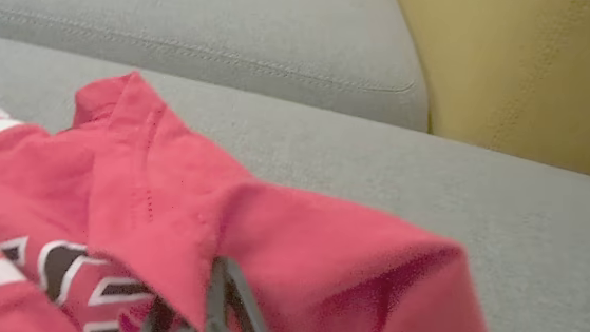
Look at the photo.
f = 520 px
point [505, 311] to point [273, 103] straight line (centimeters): 20.5
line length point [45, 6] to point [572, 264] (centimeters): 50.4
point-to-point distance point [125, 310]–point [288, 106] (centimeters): 26.0
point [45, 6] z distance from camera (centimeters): 51.8
